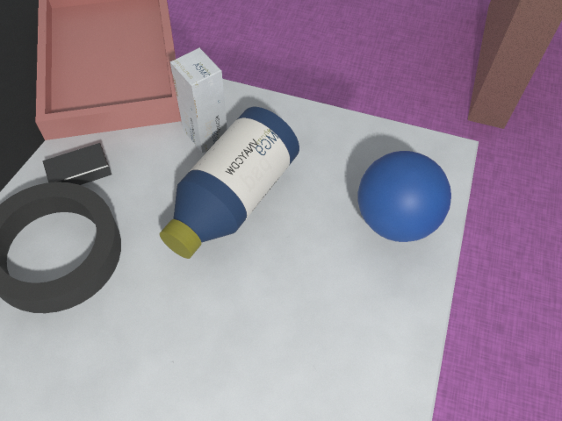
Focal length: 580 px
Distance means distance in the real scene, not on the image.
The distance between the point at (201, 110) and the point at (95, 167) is 105 mm.
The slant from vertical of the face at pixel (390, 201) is 41 deg.
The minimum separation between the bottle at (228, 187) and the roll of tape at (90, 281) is 36 mm.
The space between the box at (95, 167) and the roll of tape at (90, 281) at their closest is 5 mm.
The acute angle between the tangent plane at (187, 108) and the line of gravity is 0 deg.
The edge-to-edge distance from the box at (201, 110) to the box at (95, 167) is 73 mm.
